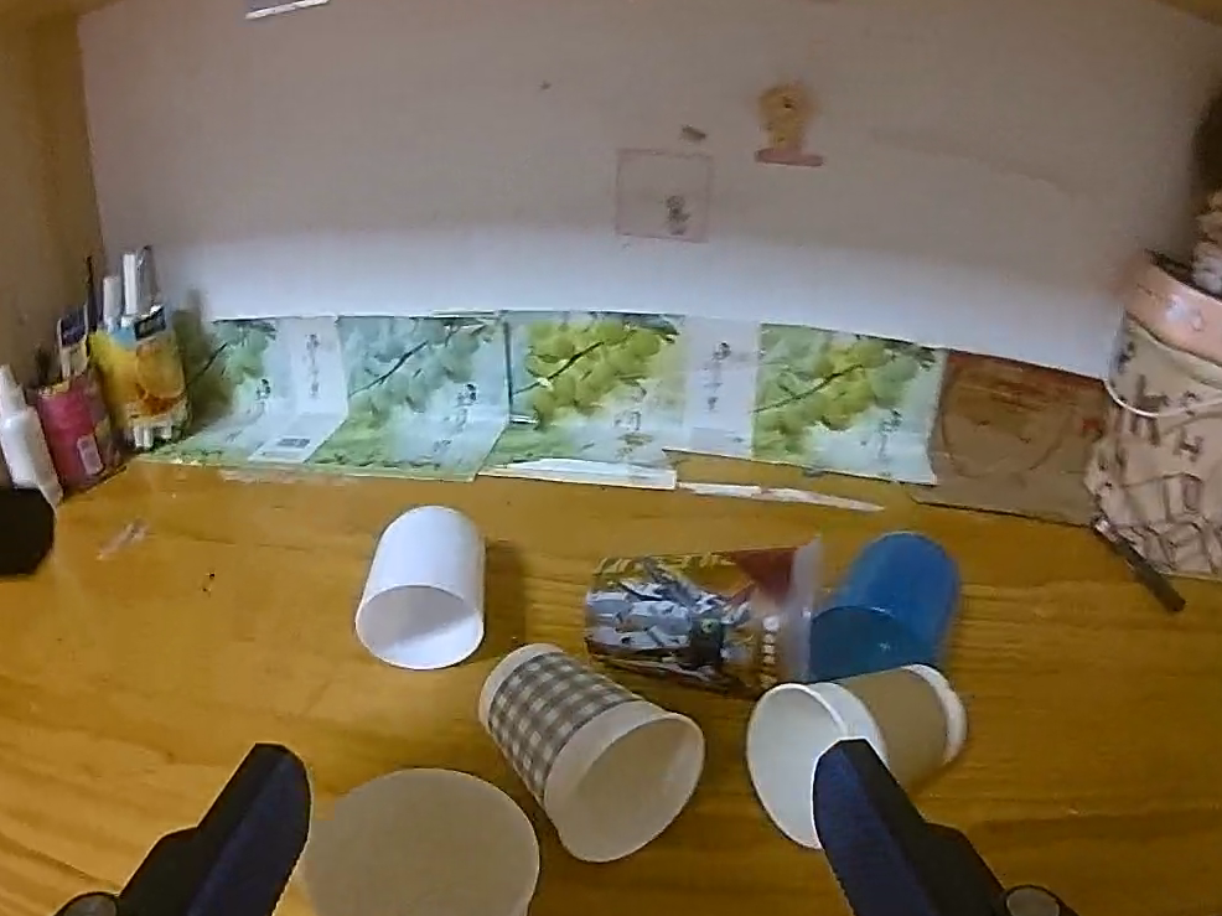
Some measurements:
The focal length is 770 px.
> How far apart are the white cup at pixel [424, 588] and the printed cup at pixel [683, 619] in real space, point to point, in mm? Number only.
133
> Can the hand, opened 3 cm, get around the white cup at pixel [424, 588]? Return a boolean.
False
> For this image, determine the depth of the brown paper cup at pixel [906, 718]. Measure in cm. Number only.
29.5
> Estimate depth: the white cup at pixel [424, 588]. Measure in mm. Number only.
390
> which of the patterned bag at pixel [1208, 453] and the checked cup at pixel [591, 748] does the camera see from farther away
patterned bag
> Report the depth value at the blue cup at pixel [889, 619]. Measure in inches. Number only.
13.6
